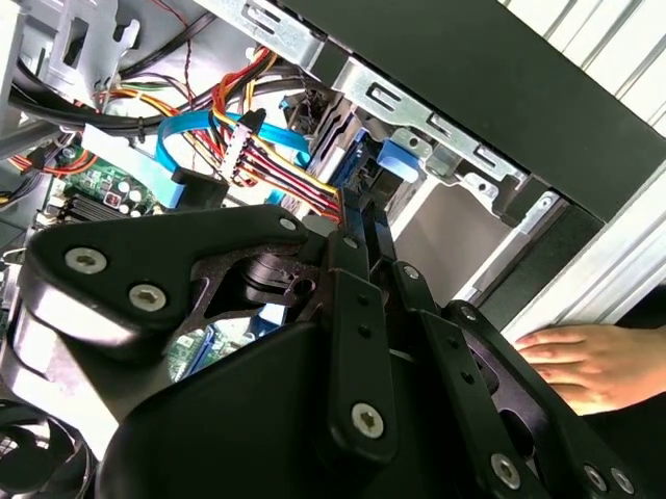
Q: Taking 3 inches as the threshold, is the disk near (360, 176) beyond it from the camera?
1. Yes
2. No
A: 1
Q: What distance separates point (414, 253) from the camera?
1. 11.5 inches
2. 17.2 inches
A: 1
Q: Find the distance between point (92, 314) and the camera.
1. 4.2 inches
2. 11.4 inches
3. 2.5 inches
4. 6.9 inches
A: 3
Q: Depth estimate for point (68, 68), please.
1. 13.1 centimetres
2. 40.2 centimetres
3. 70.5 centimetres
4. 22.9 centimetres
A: 4
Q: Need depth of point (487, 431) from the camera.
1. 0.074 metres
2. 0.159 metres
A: 1
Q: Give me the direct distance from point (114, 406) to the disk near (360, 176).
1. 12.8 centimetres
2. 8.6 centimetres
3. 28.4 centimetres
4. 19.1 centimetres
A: 1
